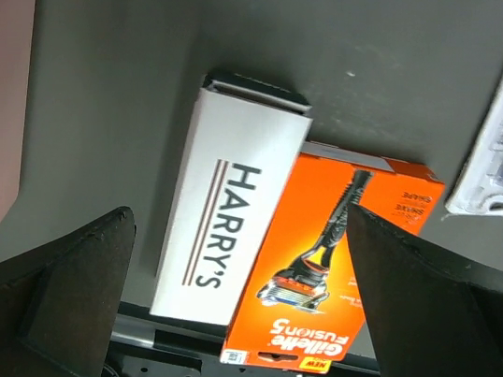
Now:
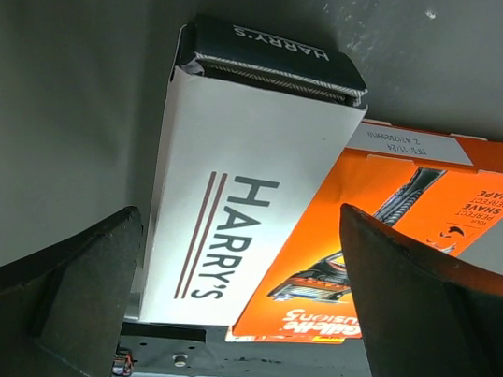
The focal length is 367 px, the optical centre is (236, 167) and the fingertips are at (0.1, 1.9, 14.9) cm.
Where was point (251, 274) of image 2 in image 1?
[243, 260]
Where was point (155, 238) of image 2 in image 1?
[175, 216]
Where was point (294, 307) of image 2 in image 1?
[279, 315]
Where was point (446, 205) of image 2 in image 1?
[382, 205]
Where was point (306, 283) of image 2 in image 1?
[287, 285]
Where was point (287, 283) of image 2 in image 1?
[272, 283]
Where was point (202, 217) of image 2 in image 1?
[209, 198]
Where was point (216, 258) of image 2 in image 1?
[217, 239]
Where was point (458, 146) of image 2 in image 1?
[385, 162]
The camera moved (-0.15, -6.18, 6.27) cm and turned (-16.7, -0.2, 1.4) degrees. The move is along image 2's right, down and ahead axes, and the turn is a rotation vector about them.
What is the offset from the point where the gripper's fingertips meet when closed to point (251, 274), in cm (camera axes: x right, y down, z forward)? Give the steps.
Same point in image 1: (243, 260)
Lens distortion: small
With the camera's turn undone = (243, 260) rotated by (16.7, 0.2, -1.4) degrees = (245, 151)
Shift in y = 151 - 274 = -123 px
Pixels from centre = 151 - 167 = -16 px
Depth = (focal length × move down - pixels from centre × move ahead) / shift = (367 × (-6.18) - (-16) × 6.27) / (-123) = (-2268.06 - (-100.32)) / (-123) = -2167.74 / (-123) = 17.6 cm
Right of the camera = (x - centre x) × depth / focal length = (251 - 236) × 17.6 / 367 = 0.7 cm
Down from the camera = (y - centre y) × depth / focal length = (274 - 167) × 17.6 / 367 = 5.1 cm
Offset = (right, down, depth) - fingertips = (0.7, 5.1, 17.6) - (0.1, 1.9, 14.9) = (0.6, 3.2, 2.7) cm
Would the fingertips close on that exact spot? no
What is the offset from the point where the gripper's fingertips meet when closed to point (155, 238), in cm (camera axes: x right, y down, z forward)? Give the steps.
Same point in image 1: (175, 216)
Lens distortion: small
With the camera's turn undone = (175, 216) rotated by (16.7, 0.2, -1.4) degrees = (176, 110)
Shift in y = 110 - 238 = -128 px
Pixels from centre = 110 - 167 = -57 px
Depth = (focal length × move down - pixels from centre × move ahead) / shift = (367 × (-6.18) - (-57) × 6.27) / (-128) = (-2268.06 - (-357.39)) / (-128) = -1910.67 / (-128) = 14.9 cm
Right of the camera = (x - centre x) × depth / focal length = (155 - 236) × 14.9 / 367 = -3.3 cm
Down from the camera = (y - centre y) × depth / focal length = (238 - 167) × 14.9 / 367 = 2.9 cm
Offset = (right, down, depth) - fingertips = (-3.3, 2.9, 14.9) - (0.1, 1.9, 14.9) = (-3.4, 1.0, 0.0) cm
Would the fingertips close on that exact spot? maybe
